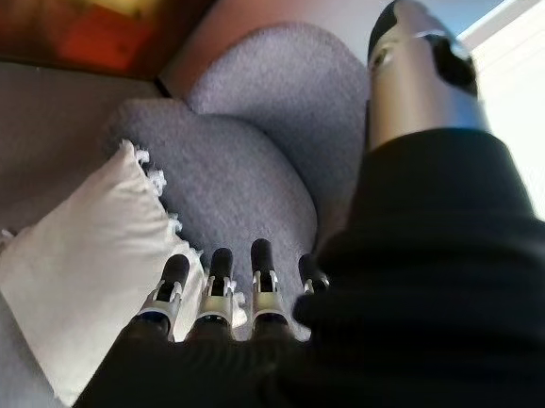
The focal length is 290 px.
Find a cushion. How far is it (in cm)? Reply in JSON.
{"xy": [91, 263], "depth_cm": 47.0}
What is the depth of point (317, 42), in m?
0.834
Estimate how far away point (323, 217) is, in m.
0.894
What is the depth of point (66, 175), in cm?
78.9
